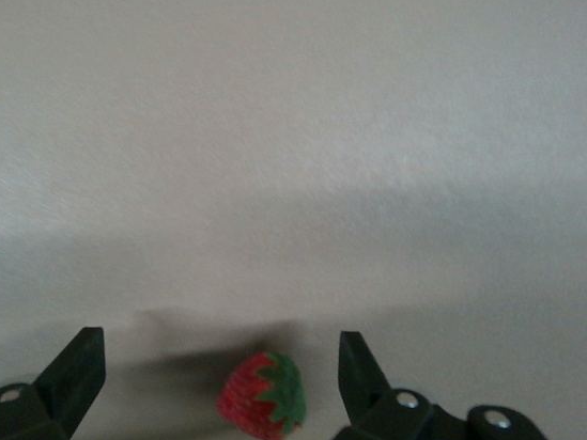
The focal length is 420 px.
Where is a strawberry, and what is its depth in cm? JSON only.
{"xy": [262, 396], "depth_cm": 15.2}
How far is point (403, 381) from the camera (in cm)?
18.0
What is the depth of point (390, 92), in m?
0.184
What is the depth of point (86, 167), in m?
0.172
